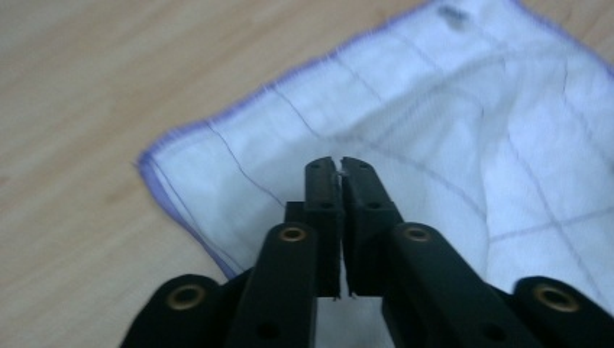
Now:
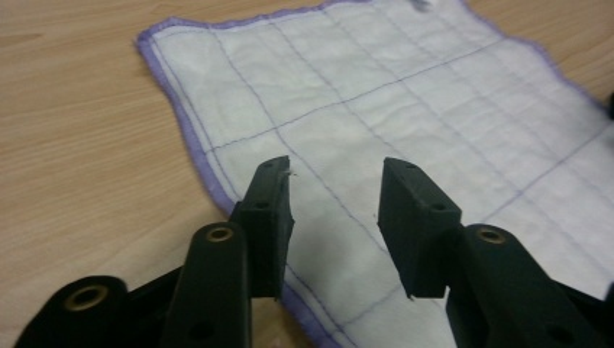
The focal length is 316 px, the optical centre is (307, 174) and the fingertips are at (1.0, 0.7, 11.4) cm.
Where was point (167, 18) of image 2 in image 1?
[165, 132]
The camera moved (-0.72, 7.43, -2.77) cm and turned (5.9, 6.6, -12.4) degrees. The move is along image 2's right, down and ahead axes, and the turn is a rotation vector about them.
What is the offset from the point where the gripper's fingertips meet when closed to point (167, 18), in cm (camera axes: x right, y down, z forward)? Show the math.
Same point in image 1: (165, 132)
Lens distortion: small
Corrected for the turn = (165, 132) rotated by (-5.9, -6.6, 12.4) degrees = (131, 128)
Disparity in y = 128 - 18 = 110 px
Pixels from centre = 128 - 174 = -46 px
Depth = (focal length * move down - pixels from centre * move ahead) / disparity = (316 * 7.43 - (-46) * (-2.77)) / 110 = (2347.88 - 127.42) / 110 = 2220.46 / 110 = 20.2 cm
Right of the camera ≈ -9.1 cm
Down from the camera ≈ -10.1 cm
From the fingertips = (right, down, depth) - fingertips = (-9.1, -10.1, 20.2) - (1.0, 0.7, 11.4) = (-10.1, -10.8, 8.8) cm
Would the fingertips close on that exact spot? no
